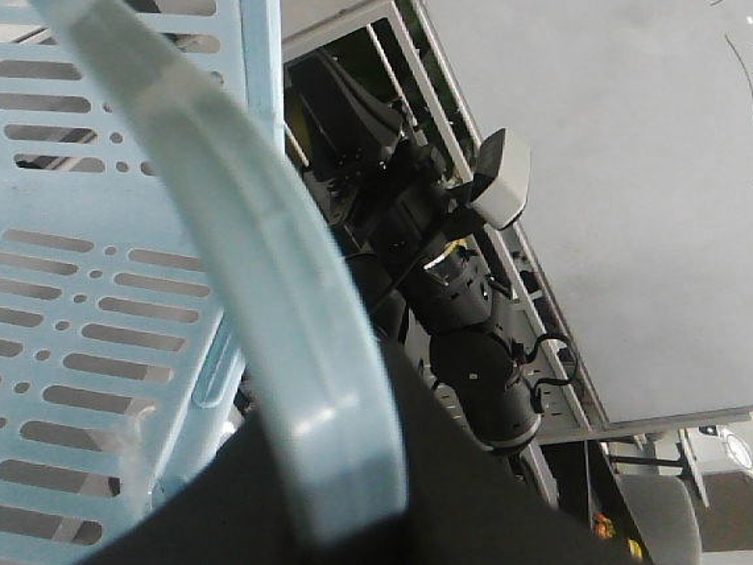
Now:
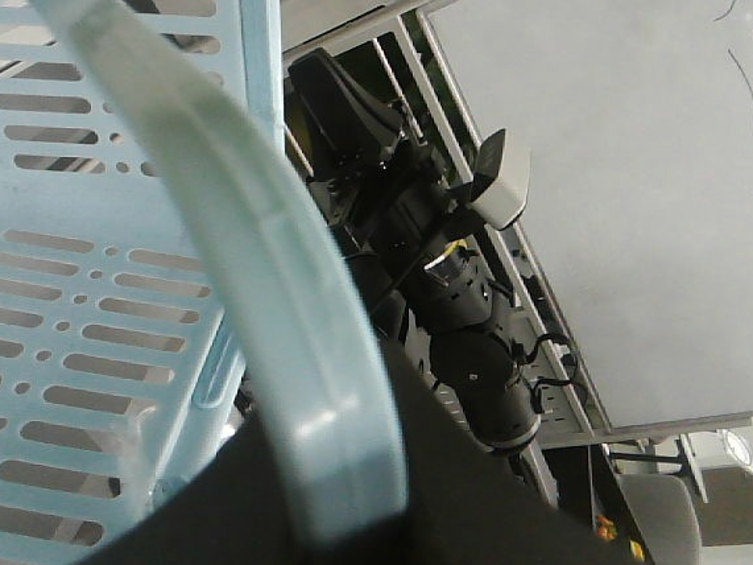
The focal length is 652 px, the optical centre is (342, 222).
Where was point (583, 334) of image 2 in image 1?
[582, 333]
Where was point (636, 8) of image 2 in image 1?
out of view
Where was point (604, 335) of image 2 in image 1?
[601, 329]
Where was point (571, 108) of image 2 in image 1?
[567, 96]
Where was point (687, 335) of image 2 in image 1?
[685, 328]
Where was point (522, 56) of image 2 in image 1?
[517, 43]
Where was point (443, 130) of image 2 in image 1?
[441, 125]
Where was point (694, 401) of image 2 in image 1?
[692, 396]
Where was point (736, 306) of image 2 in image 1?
[734, 298]
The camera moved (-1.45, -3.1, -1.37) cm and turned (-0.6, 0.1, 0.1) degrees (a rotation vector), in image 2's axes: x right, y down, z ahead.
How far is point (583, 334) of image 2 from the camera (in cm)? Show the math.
Match in image 1: (582, 333)
Lens distortion: small
Corrected for the turn = (582, 333) rotated by (0.6, -0.1, -0.1) degrees = (580, 326)
Disparity in y = 326 − 334 = -8 px, too small to triangulate
Depth by eye ≈ 139.8 cm
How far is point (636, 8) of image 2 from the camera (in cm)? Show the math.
Match in image 1: out of view, so can't triangulate
Depth by eye ≈ 104.9 cm
